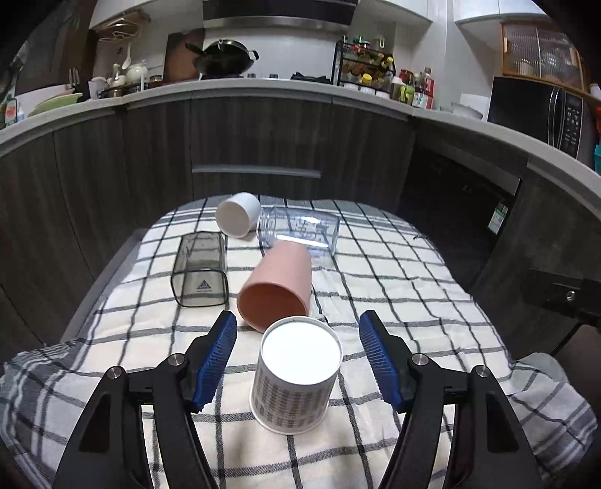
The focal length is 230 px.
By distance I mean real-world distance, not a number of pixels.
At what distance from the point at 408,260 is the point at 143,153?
1.156 m

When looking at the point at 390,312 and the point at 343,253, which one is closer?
the point at 390,312

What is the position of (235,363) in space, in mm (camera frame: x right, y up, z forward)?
(-63, -109, 208)

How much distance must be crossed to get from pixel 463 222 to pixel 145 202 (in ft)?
4.597

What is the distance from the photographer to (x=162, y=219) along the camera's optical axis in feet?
1.375

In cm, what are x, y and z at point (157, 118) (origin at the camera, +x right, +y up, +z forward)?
(-62.8, 60.7, 75.4)

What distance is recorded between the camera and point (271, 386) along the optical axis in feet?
0.403

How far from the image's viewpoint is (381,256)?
397 mm

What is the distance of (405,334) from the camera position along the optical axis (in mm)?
257

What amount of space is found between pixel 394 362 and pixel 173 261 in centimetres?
33.7

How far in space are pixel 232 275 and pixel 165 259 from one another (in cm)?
11.9

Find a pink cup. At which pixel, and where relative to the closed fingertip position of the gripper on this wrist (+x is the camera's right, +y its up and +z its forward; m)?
(276,288), offset (-0.020, 0.003, 0.087)

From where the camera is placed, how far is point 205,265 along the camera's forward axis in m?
0.313

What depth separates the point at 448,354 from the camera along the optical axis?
229 mm

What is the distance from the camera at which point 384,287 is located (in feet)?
1.080

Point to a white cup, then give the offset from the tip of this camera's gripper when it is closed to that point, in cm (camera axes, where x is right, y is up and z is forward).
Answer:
(237, 214), offset (-9.9, 10.0, 23.7)

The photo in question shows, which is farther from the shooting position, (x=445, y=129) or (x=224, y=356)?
(x=445, y=129)

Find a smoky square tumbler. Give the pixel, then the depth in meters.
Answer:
(200, 269), 0.299 meters

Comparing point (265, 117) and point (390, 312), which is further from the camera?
point (265, 117)

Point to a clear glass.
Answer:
(299, 230)

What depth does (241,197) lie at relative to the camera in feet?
1.257
